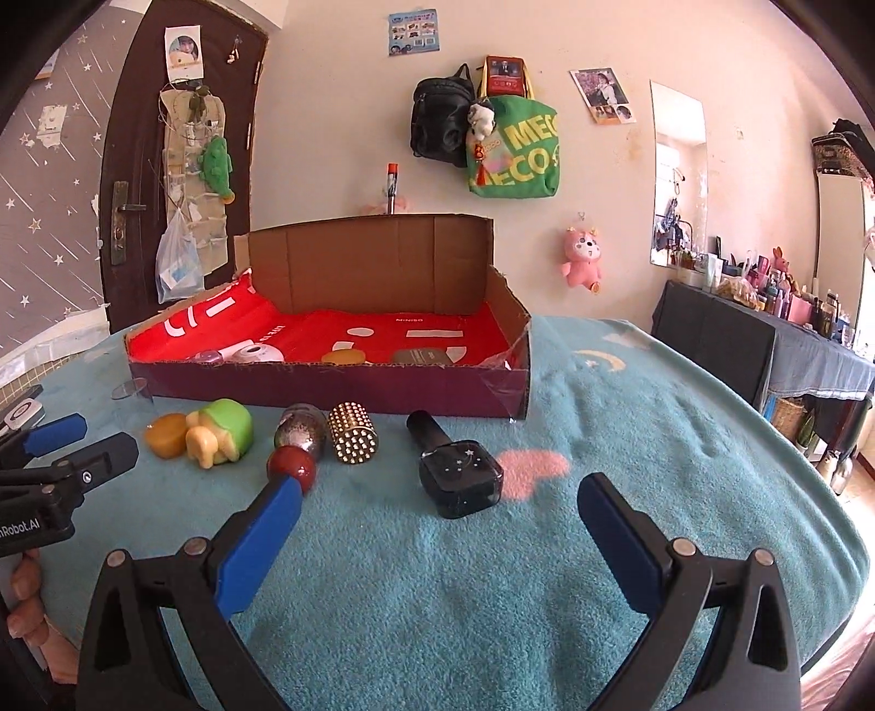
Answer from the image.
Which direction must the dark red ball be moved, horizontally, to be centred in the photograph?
Right

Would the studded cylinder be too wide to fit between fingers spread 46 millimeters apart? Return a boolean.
False

